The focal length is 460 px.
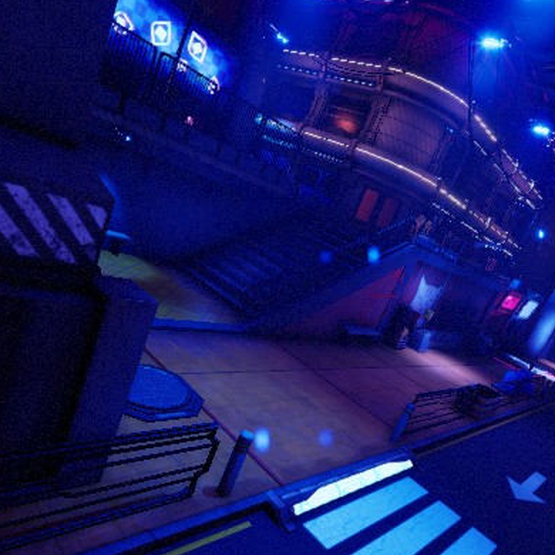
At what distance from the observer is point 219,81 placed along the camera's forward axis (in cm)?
2538

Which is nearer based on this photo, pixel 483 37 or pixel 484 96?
pixel 483 37

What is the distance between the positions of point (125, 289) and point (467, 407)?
12.7 m

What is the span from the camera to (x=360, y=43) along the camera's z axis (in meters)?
30.9

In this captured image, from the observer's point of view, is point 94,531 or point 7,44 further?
point 94,531

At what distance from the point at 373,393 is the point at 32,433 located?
10156mm

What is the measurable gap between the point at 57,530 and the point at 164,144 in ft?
48.0

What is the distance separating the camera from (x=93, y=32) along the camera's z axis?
5.17m

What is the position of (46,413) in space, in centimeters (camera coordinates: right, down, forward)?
(-268, 163, 551)

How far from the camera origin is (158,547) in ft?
18.4

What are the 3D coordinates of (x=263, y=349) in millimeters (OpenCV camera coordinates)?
(-351, 2262, 13838)

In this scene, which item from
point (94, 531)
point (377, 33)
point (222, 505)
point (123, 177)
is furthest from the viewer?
point (377, 33)

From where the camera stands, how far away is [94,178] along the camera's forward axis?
5521 millimetres

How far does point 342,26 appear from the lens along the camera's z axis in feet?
104

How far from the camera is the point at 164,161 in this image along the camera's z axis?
17.9 meters

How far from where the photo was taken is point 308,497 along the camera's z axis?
7364 mm

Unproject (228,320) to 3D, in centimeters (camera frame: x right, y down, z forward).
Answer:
(-151, 150, 1494)

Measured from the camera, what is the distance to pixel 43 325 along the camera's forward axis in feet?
16.8

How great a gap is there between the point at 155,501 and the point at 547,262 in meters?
44.6

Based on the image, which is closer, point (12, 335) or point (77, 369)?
point (12, 335)

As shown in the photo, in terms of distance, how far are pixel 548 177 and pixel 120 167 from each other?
40518mm

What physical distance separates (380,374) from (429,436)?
158 inches

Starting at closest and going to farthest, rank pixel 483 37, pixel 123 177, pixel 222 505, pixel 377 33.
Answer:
pixel 222 505
pixel 123 177
pixel 483 37
pixel 377 33
